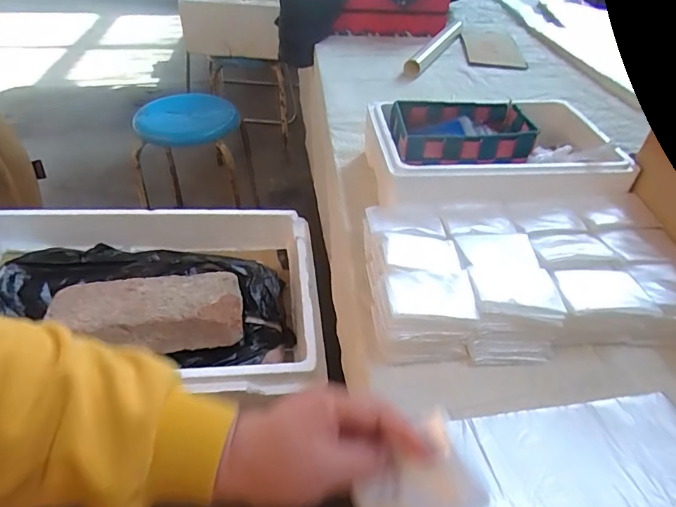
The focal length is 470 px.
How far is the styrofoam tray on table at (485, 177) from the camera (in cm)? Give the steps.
Edge pixels: (367, 163), (634, 160)
Real span ≈ 38.1 cm
Span in pixels = √((634 - 367)² + (163 - 160)²) = 267 px
Depth = focal length × real span / span in pixels = 470 × 38.1 / 267 = 67.1 cm
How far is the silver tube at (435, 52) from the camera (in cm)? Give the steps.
Edge pixels: (403, 75), (462, 24)
Real span ≈ 18.3 cm
Span in pixels = √((462 - 403)² + (75 - 24)²) = 78 px
Depth = focal length × real span / span in pixels = 470 × 18.3 / 78 = 110.3 cm
